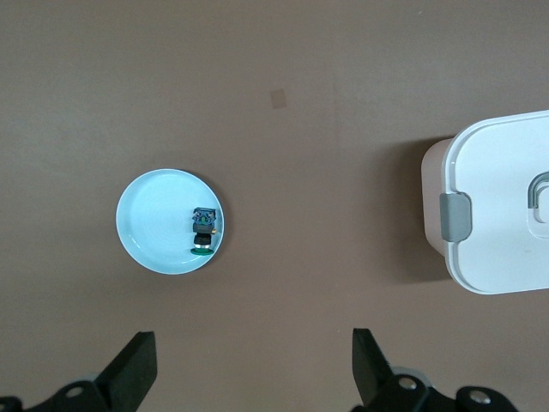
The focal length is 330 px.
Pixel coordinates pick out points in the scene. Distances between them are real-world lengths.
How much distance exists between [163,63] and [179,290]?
394mm

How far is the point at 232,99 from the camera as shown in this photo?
1.812ft

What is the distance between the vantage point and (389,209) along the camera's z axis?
58.3 centimetres

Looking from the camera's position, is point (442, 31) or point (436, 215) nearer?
point (436, 215)

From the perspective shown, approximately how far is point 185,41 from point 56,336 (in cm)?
58.6

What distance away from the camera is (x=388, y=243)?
0.593 m

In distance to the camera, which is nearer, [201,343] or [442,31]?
[442,31]

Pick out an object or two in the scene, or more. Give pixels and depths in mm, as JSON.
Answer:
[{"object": "plate", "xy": [154, 215], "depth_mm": 581}, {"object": "switch", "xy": [204, 232], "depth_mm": 556}]

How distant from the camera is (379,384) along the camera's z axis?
0.366 feet

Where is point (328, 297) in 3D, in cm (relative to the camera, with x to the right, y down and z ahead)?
(9.5, 16.1, 61.0)

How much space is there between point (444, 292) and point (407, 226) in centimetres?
14.7

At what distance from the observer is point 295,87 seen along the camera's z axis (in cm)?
54.9

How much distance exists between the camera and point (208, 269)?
0.601 m

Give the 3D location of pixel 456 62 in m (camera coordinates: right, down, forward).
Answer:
(0.296, -0.243, 0.543)

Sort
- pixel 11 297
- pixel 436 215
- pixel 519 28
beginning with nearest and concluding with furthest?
pixel 436 215 < pixel 519 28 < pixel 11 297

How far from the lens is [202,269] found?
23.65 inches

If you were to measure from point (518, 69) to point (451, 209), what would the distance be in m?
0.312

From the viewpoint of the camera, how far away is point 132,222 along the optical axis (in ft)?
1.908
